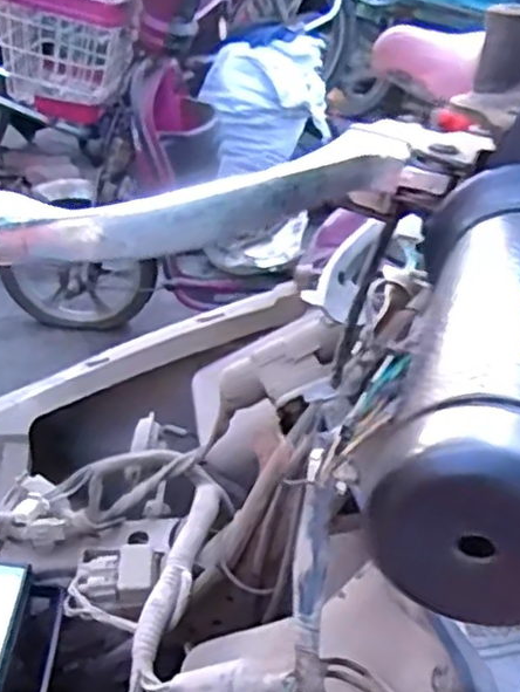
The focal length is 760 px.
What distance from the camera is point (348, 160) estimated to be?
0.235 m

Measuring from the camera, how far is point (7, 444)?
68.0cm

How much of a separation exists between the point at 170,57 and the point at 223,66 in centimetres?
90.8

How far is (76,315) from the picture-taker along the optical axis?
2.026 metres

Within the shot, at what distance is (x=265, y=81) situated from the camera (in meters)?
2.425

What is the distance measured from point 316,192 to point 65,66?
1.656 meters

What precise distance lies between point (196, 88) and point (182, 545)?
236.6 centimetres

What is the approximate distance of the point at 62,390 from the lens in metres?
0.692

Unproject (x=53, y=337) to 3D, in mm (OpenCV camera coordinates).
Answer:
(-571, -21, 2044)

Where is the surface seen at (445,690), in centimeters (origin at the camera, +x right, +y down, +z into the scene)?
(8.0, 15.0, 33.3)

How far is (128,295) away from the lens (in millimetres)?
1995

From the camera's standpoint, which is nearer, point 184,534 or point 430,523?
point 430,523

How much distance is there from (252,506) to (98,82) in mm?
1492

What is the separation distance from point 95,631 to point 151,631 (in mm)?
180

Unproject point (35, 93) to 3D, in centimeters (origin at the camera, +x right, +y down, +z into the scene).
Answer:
(-50.2, -55.8, 168.9)

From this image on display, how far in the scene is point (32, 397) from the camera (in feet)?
2.267

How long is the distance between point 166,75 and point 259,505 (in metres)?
1.383

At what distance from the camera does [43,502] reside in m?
0.513

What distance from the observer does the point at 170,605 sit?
0.465 metres
